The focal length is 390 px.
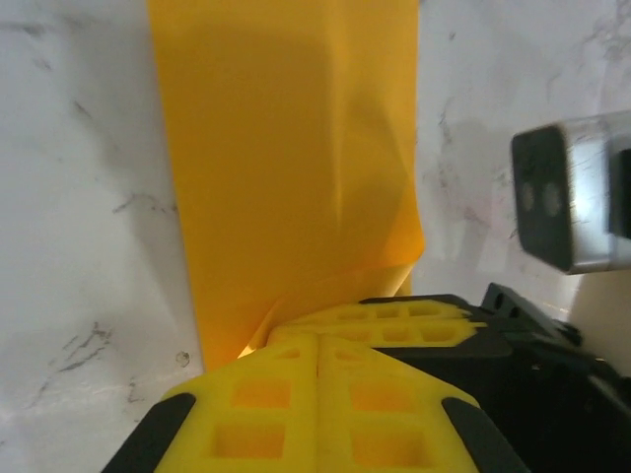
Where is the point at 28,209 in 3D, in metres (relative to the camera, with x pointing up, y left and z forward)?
(0.005, 0.060, 0.081)

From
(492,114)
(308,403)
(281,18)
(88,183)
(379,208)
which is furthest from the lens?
(492,114)

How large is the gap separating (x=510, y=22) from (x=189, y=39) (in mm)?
157

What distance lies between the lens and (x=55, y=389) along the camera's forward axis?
9.2 centimetres

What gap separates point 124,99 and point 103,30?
0.01 metres

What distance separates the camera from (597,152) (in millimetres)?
94

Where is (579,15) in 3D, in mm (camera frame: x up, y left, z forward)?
(127, -153, 220)

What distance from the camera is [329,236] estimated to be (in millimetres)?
136

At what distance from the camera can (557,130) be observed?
10.4 centimetres

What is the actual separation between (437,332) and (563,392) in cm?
3.3

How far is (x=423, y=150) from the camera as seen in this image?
158 millimetres

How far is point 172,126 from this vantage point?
95 mm

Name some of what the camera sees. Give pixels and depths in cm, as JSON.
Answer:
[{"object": "paper", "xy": [286, 148], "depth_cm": 11.7}]

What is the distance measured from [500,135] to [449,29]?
0.07m

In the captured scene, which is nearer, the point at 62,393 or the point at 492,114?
the point at 62,393

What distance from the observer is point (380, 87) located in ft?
0.44

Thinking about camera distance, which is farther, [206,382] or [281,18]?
[281,18]

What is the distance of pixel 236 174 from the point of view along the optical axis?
4.28 inches
